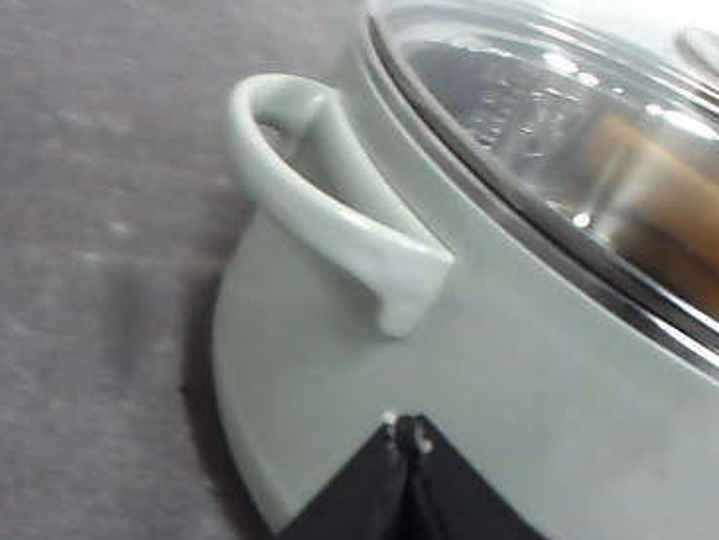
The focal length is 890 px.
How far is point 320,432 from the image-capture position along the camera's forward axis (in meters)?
0.228

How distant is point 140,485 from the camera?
26.8 centimetres

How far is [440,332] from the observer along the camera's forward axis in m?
0.197

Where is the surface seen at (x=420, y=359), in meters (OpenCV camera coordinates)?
(0.014, 0.020, 0.202)

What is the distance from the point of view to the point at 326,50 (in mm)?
622

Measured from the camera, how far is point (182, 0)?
0.587 meters

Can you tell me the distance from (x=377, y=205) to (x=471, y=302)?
3.1 cm

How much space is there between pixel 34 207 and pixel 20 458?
0.408 feet

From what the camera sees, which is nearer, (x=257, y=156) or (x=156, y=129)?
(x=257, y=156)

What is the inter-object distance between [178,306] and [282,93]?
0.138 m

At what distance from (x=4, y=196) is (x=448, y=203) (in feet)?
0.725

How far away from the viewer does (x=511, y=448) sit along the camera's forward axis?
0.193m

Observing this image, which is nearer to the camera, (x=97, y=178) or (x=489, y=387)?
(x=489, y=387)

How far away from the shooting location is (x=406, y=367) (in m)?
0.205

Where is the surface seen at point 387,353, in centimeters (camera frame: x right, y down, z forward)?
(0.6, 2.0, 20.8)

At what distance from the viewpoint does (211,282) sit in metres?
0.359

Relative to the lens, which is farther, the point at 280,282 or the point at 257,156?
the point at 280,282

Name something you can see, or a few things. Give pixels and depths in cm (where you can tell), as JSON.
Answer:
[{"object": "yellow-orange corn", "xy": [708, 235]}, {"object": "pot", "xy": [491, 383], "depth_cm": 19.2}]
